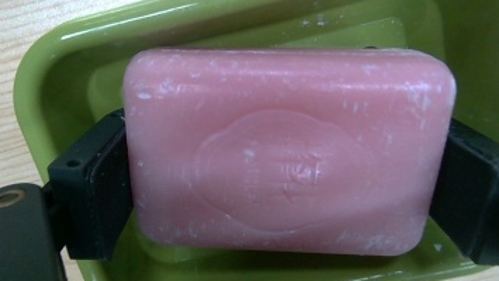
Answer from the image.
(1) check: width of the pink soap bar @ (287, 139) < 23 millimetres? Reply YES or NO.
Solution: NO
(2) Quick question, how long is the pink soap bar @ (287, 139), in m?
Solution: ~0.070 metres
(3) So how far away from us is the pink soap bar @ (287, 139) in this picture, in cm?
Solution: ~6.5 centimetres
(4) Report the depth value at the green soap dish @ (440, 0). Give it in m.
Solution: ~0.084 metres
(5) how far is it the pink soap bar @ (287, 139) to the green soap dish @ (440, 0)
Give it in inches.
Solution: ~2.4 inches
